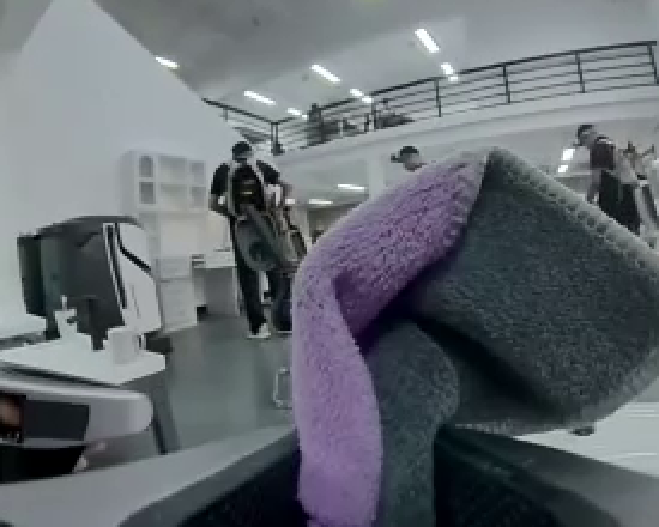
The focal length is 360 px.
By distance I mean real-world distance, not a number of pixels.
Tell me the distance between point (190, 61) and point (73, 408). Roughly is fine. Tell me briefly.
Best guess: 26 feet.
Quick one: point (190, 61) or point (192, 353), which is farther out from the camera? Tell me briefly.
Point (190, 61) is the farther one.
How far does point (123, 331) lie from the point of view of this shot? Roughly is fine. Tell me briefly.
It's 3 feet away.
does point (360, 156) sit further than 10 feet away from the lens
yes
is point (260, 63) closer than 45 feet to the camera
yes
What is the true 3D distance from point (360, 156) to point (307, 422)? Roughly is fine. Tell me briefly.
roughly 22 feet
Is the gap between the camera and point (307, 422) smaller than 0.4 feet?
yes
